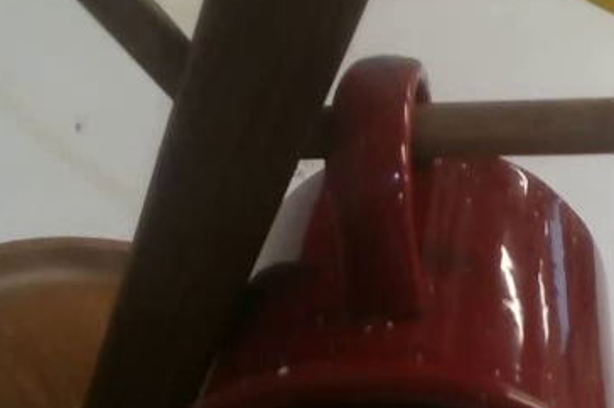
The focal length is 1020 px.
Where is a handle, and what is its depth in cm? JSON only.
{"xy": [370, 161], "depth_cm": 16.4}
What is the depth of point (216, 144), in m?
0.16
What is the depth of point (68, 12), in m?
0.40
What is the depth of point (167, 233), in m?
0.18
